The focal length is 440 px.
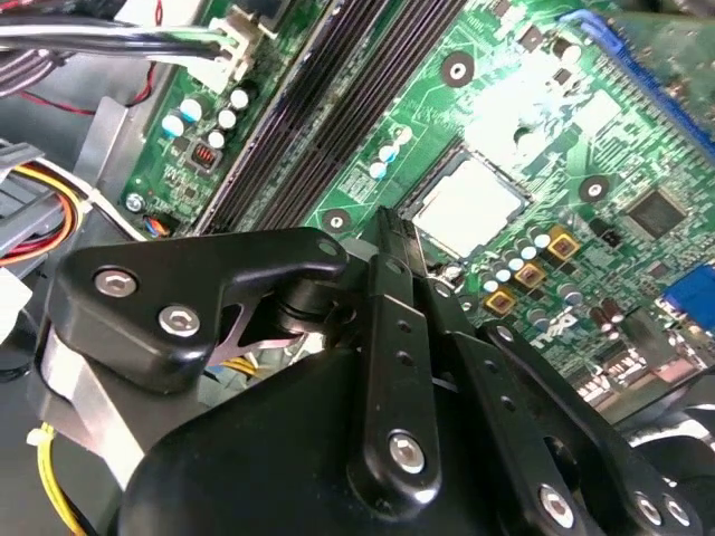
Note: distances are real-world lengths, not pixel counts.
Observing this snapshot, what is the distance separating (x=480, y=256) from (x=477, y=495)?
0.452 feet

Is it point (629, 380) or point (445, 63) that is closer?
point (445, 63)

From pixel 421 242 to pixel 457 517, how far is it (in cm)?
13.8

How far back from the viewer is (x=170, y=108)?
0.543ft

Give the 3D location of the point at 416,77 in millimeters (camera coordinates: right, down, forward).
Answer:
(21, -68, 158)

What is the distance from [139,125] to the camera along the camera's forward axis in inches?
6.97

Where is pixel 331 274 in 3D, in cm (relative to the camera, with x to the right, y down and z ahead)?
(-0.6, 0.2, 10.9)

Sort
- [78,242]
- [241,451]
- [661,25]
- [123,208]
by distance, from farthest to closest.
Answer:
[78,242] > [123,208] > [661,25] > [241,451]

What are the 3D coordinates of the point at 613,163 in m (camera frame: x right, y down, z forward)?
(0.102, -0.040, 0.173)

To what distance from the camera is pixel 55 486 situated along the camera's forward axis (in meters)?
0.17

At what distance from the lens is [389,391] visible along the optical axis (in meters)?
0.07

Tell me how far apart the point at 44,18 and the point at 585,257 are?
0.677ft

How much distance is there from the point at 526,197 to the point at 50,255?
0.22m

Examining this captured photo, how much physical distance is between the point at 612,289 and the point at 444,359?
14.5 centimetres

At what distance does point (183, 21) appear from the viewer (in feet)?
0.51

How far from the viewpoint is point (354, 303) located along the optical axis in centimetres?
11.1

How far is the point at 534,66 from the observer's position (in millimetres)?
155

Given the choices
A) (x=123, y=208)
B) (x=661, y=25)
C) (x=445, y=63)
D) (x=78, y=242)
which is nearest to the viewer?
(x=661, y=25)

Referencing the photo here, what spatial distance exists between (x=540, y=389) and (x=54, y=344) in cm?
10.1

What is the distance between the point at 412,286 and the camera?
0.13 m

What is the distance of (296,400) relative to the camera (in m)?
0.07

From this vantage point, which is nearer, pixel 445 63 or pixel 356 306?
pixel 356 306

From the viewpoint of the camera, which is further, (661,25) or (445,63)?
(445,63)
